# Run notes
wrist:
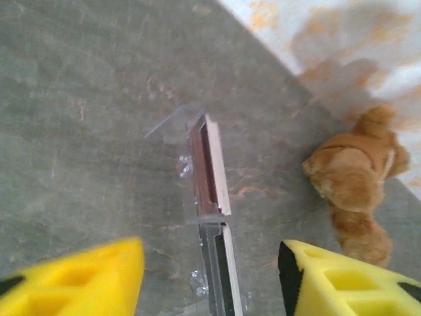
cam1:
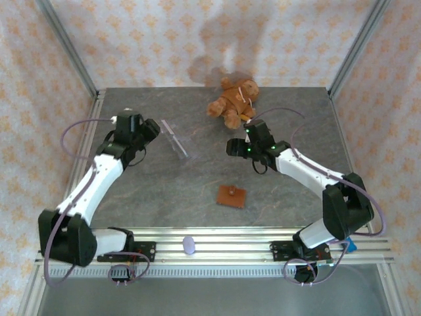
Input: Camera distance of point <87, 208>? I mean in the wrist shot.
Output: ~0.253 m
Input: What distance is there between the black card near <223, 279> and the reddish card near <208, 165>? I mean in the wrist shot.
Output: ~0.098 m
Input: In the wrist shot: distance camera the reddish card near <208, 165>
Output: ~0.232 m
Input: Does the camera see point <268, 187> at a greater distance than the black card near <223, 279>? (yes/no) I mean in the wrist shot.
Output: yes
